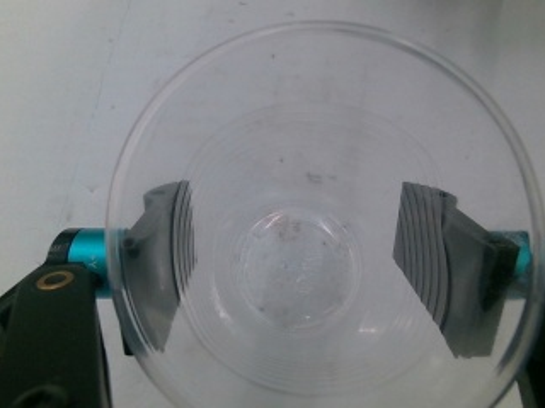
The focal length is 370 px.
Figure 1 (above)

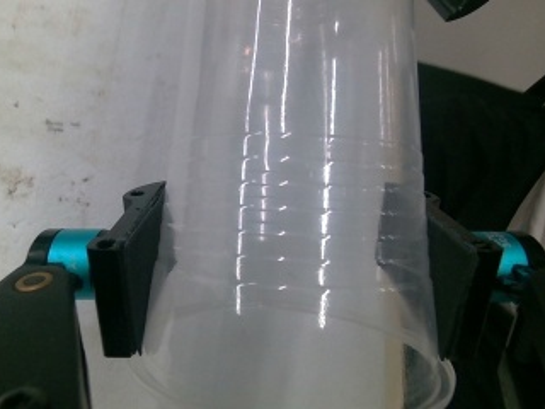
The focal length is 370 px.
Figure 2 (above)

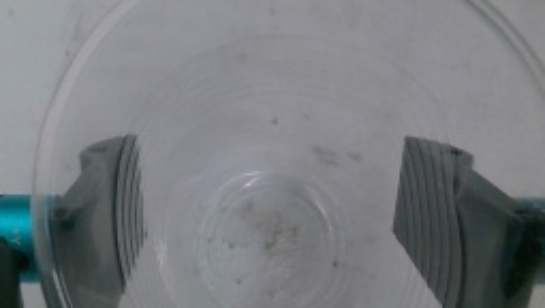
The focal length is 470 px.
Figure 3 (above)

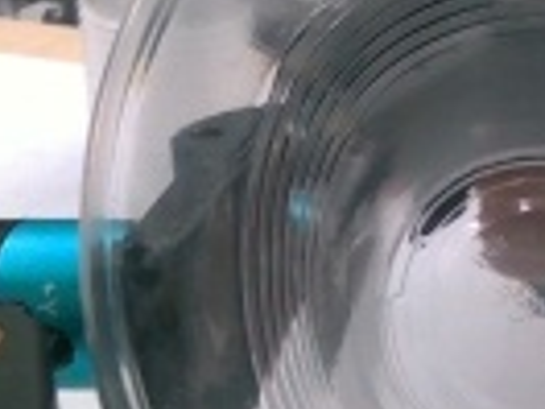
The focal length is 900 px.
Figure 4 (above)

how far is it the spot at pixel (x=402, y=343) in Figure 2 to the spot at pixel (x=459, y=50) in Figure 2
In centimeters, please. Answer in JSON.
{"value_cm": 111.7}
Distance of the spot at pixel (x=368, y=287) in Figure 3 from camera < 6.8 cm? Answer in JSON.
{"value": false}
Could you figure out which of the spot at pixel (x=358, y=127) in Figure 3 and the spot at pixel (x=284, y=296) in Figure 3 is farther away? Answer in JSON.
{"value": "spot at pixel (x=358, y=127) in Figure 3"}
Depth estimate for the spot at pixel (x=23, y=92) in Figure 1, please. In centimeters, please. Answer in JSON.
{"value_cm": 22.9}
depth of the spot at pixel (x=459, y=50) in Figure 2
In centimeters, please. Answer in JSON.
{"value_cm": 100.3}
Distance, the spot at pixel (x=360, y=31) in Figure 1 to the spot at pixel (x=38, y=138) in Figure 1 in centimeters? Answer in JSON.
{"value_cm": 20.7}
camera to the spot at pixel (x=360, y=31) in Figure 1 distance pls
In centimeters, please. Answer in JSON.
{"value_cm": 22.7}
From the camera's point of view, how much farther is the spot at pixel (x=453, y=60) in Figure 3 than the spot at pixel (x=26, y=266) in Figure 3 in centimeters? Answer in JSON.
{"value_cm": 9.6}
